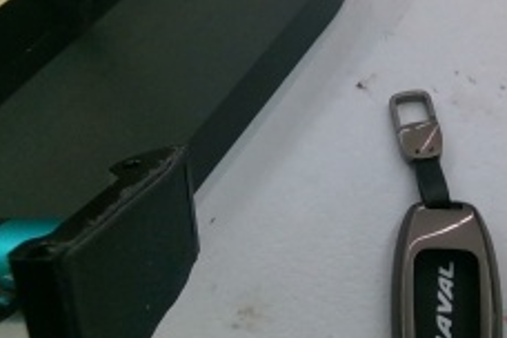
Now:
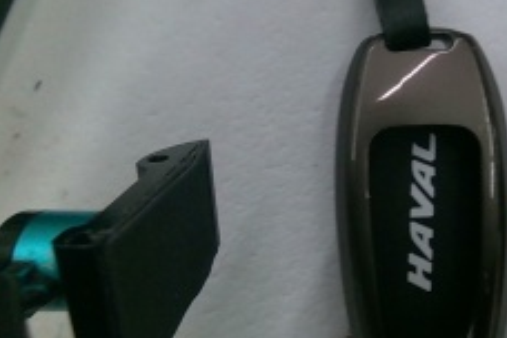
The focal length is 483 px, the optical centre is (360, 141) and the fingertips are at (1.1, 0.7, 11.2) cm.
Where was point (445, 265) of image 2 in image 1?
out of view
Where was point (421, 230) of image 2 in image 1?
[444, 320]
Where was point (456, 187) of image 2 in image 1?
[466, 294]
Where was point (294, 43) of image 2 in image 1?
[369, 209]
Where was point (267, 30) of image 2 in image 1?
[354, 200]
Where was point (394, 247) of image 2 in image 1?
[427, 330]
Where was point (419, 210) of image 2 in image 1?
[443, 307]
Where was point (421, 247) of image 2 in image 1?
[443, 332]
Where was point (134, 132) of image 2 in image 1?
[265, 252]
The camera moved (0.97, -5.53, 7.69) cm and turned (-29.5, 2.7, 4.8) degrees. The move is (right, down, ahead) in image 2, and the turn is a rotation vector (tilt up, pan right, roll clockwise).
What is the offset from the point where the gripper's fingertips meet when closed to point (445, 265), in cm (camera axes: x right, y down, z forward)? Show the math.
In image 1: out of view, so can't triangulate
Depth ~ 11.8 cm
Right of the camera = (x - centre x) * depth / focal length = (445 - 360) * 11.8 / 483 = 2.1 cm
Down from the camera = (y - centre y) * depth / focal length = (265 - 141) * 11.8 / 483 = 3.0 cm
From the fingertips = (right, down, depth) - fingertips = (2.1, 3.0, 11.8) - (1.1, 0.7, 11.2) = (1.0, 2.3, 0.6) cm
Is that point where the fingertips would close? no
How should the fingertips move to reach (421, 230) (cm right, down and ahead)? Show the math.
In image 1: (444, 320)
Lens distortion: small
Corrected for the turn = (444, 320) rotated by (29.5, -2.7, -4.8) degrees = (420, 57)
Disparity in y = 57 - 230 = -173 px
Pixels from centre = 57 - 141 = -84 px
Depth = (focal length * move down - pixels from centre * move ahead) / disparity = (483 * (-5.53) - (-84) * 7.69) / (-173) = (-2670.99 - (-645.96)) / (-173) = -2025.03 / (-173) = 11.7 cm
Right of the camera = (x - centre x) * depth / focal length = (421 - 360) * 11.7 / 483 = 1.5 cm
Down from the camera = (y - centre y) * depth / focal length = (230 - 141) * 11.7 / 483 = 2.2 cm
From the fingertips = (right, down, depth) - fingertips = (1.5, 2.2, 11.7) - (1.1, 0.7, 11.2) = (0.4, 1.5, 0.5) cm
Is that point where the fingertips would close? maybe
